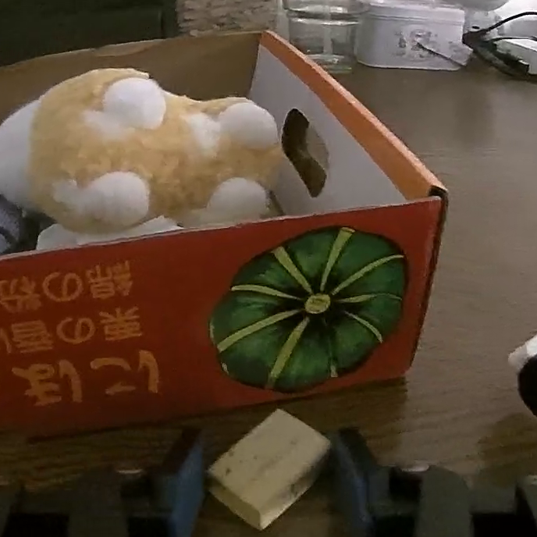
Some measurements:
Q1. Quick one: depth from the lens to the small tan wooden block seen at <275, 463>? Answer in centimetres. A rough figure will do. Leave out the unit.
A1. 16

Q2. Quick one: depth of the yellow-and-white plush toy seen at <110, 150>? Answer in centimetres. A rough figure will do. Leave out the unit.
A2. 18

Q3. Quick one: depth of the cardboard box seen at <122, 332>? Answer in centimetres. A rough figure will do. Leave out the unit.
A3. 16

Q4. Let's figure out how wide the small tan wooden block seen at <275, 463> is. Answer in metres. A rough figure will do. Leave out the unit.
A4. 0.02

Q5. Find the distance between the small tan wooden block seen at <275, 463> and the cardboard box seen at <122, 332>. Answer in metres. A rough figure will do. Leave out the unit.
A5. 0.06

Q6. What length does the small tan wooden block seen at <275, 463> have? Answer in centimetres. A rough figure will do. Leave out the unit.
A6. 3

